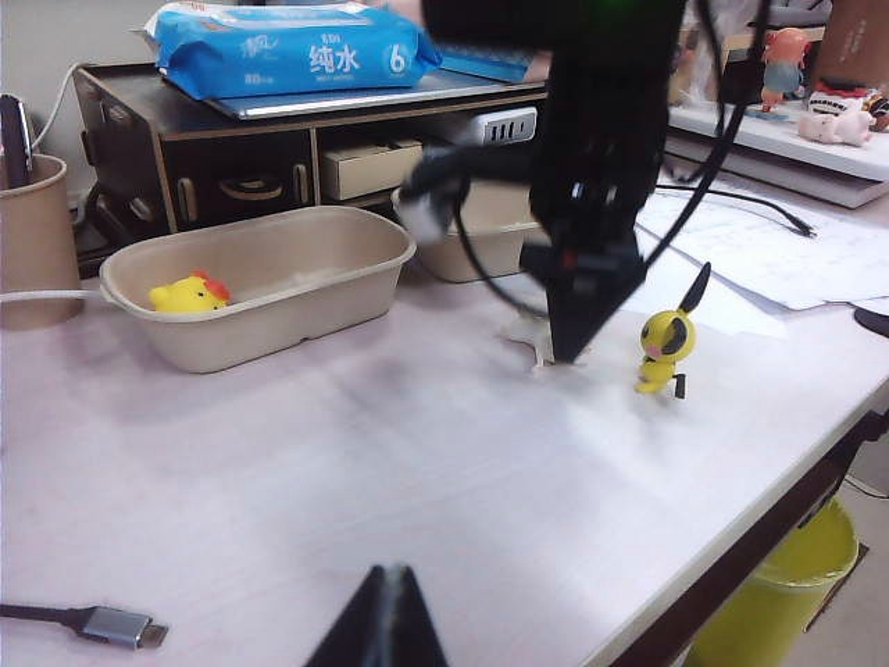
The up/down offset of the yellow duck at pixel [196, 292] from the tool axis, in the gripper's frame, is 3.0 in down.
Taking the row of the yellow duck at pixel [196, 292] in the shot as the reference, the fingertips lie below it.
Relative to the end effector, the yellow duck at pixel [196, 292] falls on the left.
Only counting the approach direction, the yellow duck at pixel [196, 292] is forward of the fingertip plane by 10.5 in.
